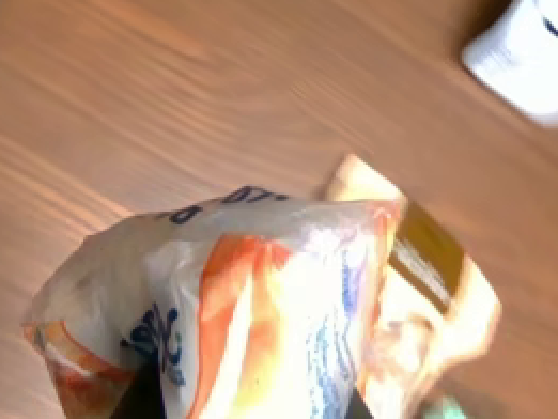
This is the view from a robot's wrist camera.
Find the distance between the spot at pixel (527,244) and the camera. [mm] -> 543
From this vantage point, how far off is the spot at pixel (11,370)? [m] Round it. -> 0.40
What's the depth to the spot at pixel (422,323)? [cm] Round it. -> 46
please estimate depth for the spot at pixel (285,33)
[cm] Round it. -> 49
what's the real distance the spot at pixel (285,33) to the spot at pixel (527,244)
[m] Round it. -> 0.24
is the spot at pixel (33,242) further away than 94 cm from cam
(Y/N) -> N
